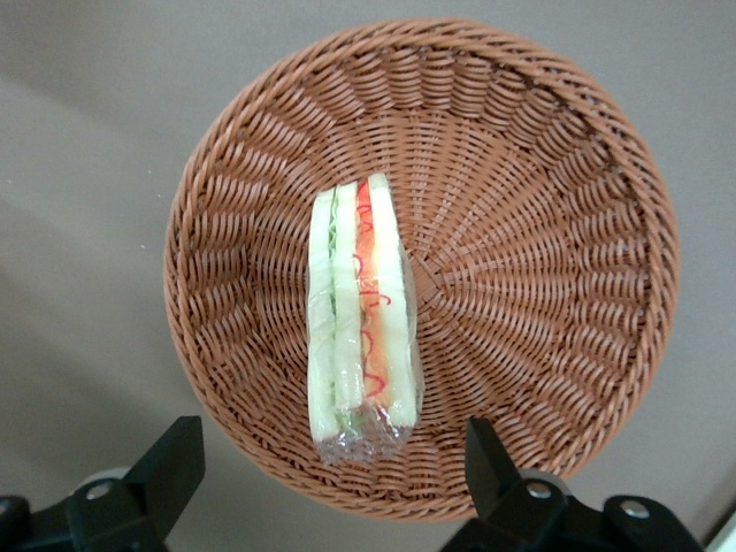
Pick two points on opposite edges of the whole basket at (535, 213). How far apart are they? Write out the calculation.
Actual size ≈ 29.1 cm
Opposite edges: (183, 363), (656, 171)
Size in the image = sqrt((656 - 183)^2 + (363 - 171)^2) = 510 px
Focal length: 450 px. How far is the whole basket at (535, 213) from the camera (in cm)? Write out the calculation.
Depth = focal length * actual size / size in the image = 450 * 29.1 / 510 = 25.7 cm
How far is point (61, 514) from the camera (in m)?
0.100
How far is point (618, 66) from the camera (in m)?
0.281
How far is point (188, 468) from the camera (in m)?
0.136
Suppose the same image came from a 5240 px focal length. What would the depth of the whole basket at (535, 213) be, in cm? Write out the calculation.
Depth = focal length * actual size / size in the image = 5240 * 29.1 / 510 = 299.0 cm
